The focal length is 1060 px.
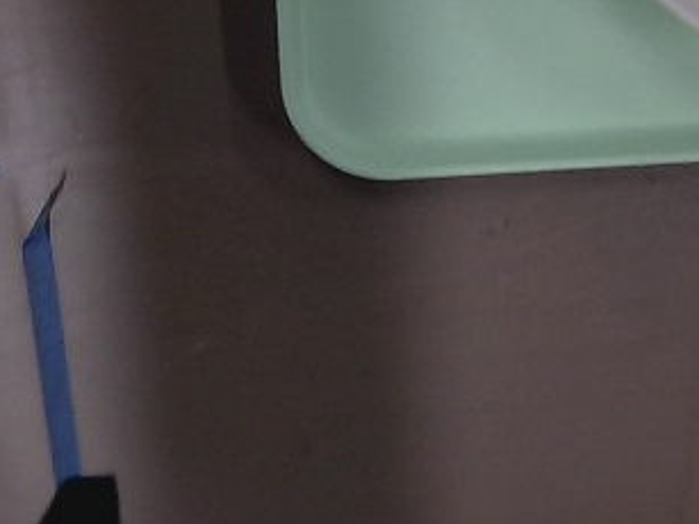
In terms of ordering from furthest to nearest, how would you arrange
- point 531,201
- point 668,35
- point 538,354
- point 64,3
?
1. point 538,354
2. point 531,201
3. point 668,35
4. point 64,3

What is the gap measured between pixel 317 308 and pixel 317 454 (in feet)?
0.192

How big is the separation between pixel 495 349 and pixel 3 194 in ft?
0.583

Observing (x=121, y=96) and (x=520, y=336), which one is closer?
(x=121, y=96)

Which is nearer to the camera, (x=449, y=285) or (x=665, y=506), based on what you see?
(x=449, y=285)

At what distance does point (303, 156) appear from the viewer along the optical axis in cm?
34.5

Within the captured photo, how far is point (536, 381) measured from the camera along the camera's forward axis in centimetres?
39.0

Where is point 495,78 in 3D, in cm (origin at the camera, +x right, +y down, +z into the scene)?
(4.7, -5.9, 33.7)

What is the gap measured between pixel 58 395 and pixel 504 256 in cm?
16.2

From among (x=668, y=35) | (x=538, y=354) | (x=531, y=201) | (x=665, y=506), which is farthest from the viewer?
(x=665, y=506)

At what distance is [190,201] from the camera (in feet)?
1.135

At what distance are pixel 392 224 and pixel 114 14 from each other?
115 mm

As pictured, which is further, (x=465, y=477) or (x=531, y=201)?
(x=465, y=477)

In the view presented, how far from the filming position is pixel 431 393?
387 mm

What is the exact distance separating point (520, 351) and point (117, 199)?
6.00 inches

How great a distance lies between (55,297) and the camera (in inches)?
13.92

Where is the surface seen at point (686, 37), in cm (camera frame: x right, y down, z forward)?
(10.9, -7.3, 34.1)

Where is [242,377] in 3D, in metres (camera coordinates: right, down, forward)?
(-0.038, 0.040, 0.375)

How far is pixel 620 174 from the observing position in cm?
36.1

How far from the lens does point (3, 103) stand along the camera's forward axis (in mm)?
325

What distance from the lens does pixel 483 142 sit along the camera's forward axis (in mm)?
345

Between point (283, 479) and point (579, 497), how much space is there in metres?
0.114

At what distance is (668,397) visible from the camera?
40.1cm
